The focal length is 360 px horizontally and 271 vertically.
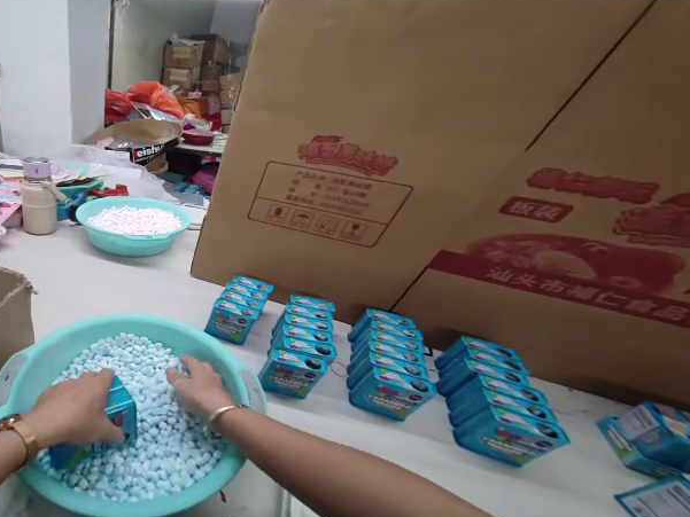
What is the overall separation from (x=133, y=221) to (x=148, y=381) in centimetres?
62.4

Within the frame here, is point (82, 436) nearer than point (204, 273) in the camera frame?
Yes

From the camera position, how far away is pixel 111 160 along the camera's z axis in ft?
4.485

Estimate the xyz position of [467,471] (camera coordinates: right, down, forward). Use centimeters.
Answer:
(14.1, 37.6, 64.0)

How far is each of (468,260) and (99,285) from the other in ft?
2.884

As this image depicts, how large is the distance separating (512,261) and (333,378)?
0.387 m

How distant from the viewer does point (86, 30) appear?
113.9 cm

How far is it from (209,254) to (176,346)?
1.042 ft

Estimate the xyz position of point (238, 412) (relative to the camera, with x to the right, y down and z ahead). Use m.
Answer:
(-0.101, 0.211, 0.377)

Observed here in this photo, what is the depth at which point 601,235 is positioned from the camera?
0.746 meters

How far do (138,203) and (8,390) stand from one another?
0.801 meters

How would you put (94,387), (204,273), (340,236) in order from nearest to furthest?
(94,387) → (340,236) → (204,273)

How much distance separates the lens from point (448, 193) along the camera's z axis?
27.38 inches

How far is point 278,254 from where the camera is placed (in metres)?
0.770

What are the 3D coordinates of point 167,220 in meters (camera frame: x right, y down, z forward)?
(-0.458, -0.140, 0.924)

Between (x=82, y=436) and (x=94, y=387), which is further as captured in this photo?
(x=94, y=387)

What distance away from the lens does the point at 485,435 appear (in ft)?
2.207

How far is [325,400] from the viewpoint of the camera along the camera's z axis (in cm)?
65.2

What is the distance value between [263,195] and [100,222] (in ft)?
1.661

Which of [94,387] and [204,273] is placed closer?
[94,387]

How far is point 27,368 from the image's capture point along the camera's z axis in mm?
345

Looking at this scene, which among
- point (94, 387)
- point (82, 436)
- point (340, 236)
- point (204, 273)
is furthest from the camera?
point (204, 273)

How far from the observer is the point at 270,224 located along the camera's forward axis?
2.379ft
